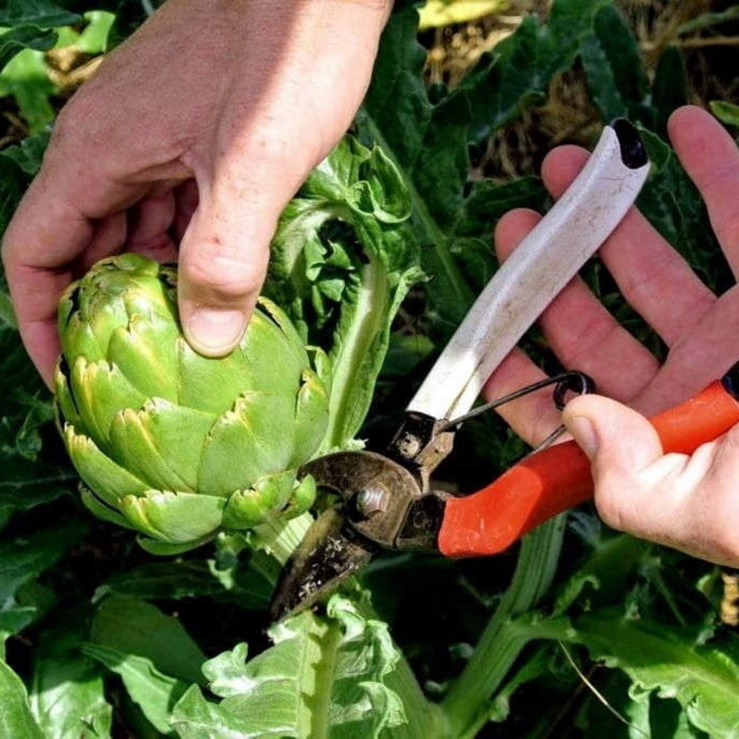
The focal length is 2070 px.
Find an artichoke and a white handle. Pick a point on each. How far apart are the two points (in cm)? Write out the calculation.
Artichoke: at (183, 409), depth ≈ 55.9 cm
White handle: at (536, 273), depth ≈ 63.9 cm
Difference across the image ≈ 11.0 cm
Depth difference = 63.9 − 55.9 = 8.0 cm
Distance = √(difference across the image² + depth difference²) = √(11.0² + 8.0²) = 13.6 cm
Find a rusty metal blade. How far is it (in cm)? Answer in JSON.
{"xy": [318, 565], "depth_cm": 61.0}
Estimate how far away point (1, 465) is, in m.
0.691
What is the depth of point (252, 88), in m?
0.563
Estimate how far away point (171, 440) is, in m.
0.559
